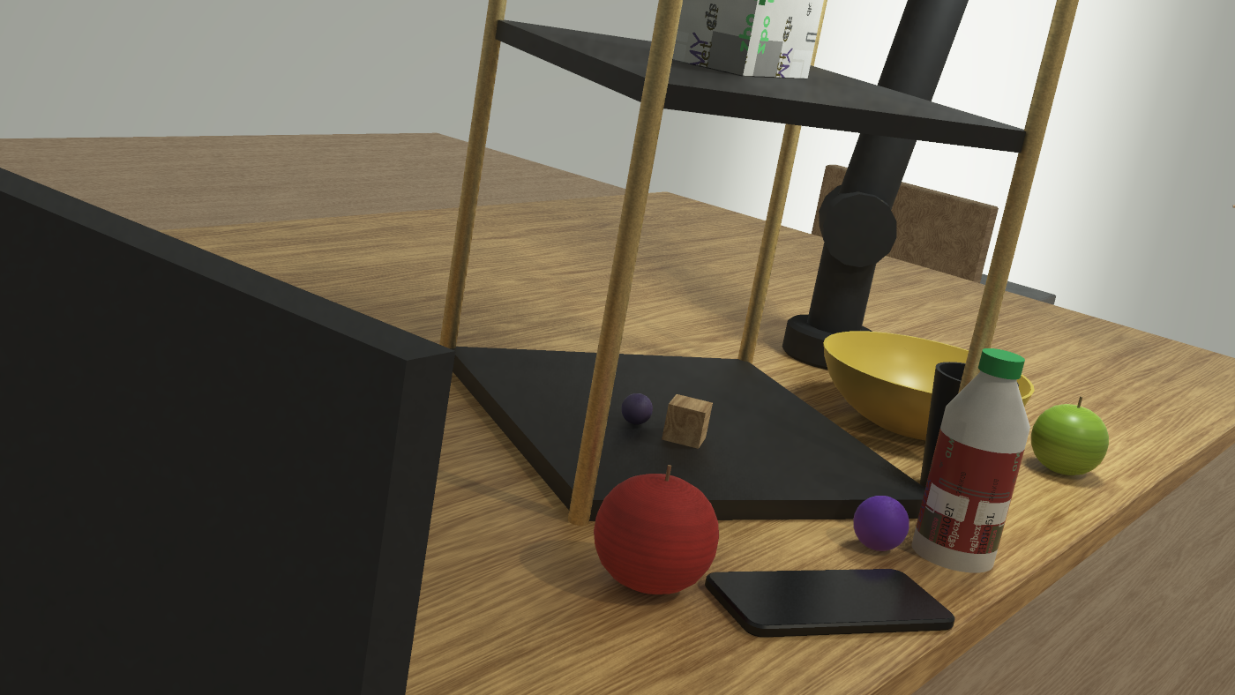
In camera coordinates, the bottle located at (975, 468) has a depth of 100.6 cm.
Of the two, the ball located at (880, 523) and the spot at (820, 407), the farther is the spot at (820, 407).
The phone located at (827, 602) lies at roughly 91.8 cm from the camera.
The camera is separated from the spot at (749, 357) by 139.9 cm.
